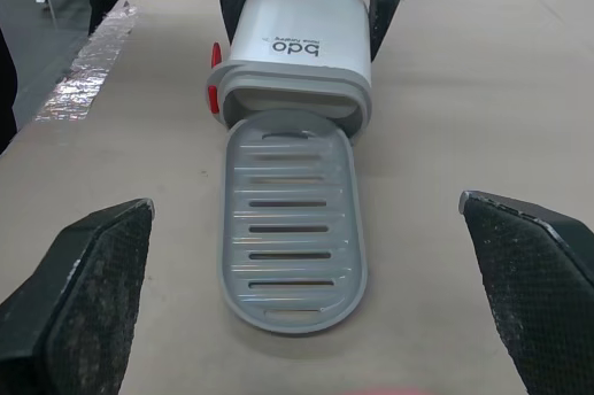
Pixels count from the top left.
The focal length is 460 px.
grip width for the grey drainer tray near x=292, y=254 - 6 cm
